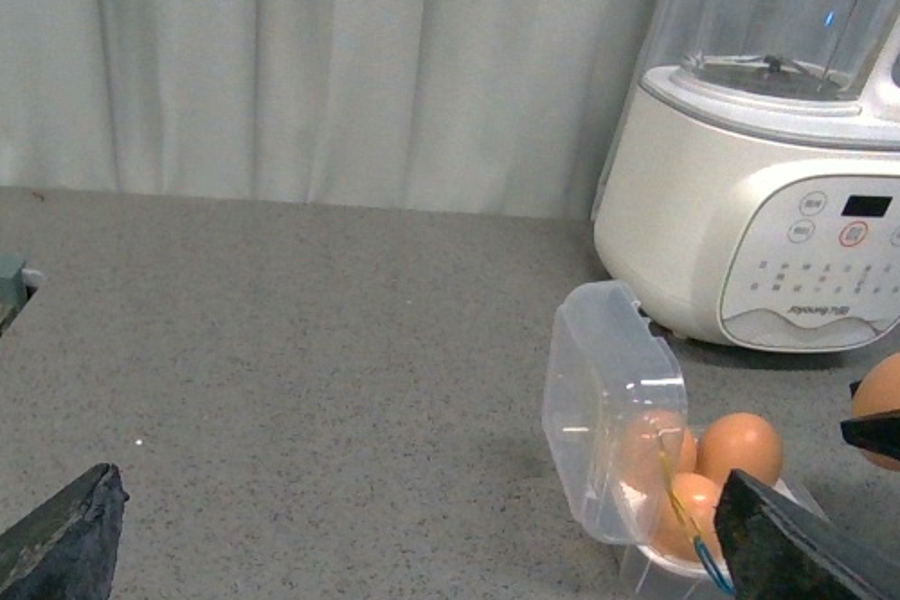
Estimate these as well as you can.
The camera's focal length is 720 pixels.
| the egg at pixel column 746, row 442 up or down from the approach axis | down |
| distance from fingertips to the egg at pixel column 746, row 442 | 33 centimetres |
